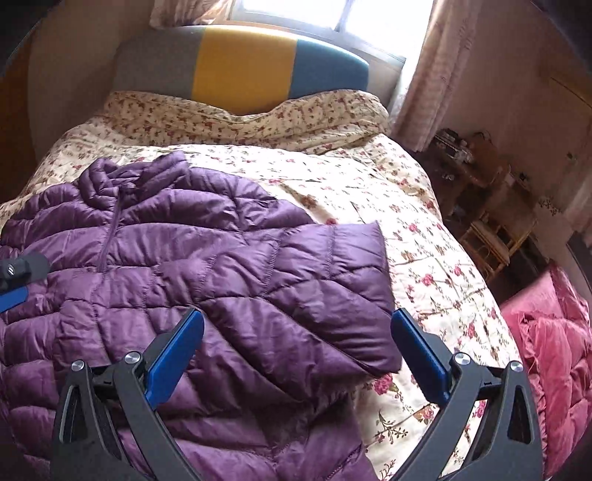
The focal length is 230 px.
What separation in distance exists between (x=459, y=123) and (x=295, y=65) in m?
1.510

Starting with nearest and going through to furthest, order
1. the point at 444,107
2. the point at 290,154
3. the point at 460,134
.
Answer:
1. the point at 290,154
2. the point at 444,107
3. the point at 460,134

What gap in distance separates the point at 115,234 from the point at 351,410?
294 mm

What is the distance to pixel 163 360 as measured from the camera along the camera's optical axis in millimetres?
66

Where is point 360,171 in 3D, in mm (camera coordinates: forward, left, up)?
(614, -190, 222)

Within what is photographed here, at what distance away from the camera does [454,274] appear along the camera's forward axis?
1.056 ft

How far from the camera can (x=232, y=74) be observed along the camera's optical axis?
64.3 cm

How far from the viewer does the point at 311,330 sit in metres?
0.143

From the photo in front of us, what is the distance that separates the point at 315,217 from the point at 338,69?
0.870m

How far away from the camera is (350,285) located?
0.164 metres

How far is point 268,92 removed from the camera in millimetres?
729

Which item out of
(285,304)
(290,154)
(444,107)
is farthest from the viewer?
(444,107)

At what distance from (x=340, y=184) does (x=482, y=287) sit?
1.207 feet

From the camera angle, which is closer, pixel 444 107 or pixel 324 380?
pixel 324 380

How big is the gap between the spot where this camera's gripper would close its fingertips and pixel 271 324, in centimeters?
2.6

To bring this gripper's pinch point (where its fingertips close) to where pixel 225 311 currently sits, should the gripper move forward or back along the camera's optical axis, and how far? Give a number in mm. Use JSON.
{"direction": "forward", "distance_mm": 22}

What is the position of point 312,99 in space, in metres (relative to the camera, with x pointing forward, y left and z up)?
(0.778, -0.074, 0.603)

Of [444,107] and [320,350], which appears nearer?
[320,350]

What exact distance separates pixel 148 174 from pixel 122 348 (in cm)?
22.0

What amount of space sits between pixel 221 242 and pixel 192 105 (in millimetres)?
703

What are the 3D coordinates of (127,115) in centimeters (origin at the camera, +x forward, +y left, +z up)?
(57.0, 63.1, 50.0)

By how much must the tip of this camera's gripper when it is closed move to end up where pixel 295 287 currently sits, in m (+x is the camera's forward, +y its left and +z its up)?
(0.036, 0.001, 0.008)

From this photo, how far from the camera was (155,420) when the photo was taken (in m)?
0.038

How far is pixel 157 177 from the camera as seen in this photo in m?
0.249

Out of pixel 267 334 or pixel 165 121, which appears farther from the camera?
pixel 165 121

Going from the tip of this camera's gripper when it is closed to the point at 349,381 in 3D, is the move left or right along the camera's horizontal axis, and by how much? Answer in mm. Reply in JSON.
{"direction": "right", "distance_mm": 34}

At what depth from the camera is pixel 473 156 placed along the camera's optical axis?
124.5 centimetres
